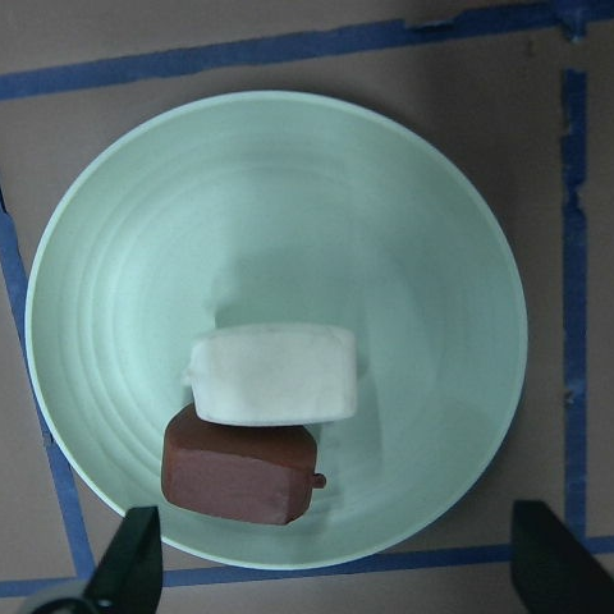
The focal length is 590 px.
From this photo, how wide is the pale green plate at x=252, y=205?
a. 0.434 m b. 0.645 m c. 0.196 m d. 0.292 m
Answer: c
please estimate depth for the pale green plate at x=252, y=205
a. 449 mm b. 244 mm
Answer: b
